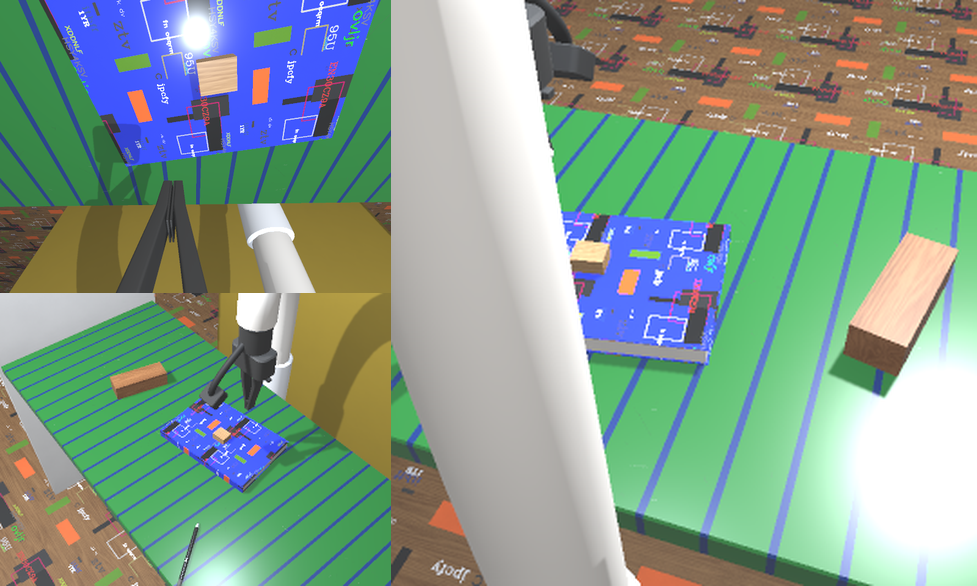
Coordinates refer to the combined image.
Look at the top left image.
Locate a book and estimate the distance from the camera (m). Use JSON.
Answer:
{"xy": [161, 77], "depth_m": 0.160}

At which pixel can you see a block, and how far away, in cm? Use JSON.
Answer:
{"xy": [218, 75], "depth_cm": 14.5}

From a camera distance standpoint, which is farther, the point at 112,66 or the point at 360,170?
the point at 360,170

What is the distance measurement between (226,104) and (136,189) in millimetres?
193

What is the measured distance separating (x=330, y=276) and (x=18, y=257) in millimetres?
2599

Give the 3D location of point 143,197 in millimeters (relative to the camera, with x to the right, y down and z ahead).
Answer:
(-84, 83, 287)

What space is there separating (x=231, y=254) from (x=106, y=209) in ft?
1.49

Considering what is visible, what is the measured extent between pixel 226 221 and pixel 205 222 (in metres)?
0.07

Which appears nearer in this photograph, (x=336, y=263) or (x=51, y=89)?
(x=51, y=89)

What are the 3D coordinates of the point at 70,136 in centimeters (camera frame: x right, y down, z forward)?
(-15.5, -1.2, 21.7)

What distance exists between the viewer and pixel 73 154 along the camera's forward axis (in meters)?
0.23

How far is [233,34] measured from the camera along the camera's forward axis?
0.14 meters

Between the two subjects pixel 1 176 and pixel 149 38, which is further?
pixel 1 176

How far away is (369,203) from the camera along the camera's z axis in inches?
52.70

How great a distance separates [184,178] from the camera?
0.26 meters

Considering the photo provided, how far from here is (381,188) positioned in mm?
285

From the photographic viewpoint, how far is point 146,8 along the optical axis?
0.13 meters

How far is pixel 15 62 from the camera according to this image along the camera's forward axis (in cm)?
16.9

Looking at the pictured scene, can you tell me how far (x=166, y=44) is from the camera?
0.14 metres
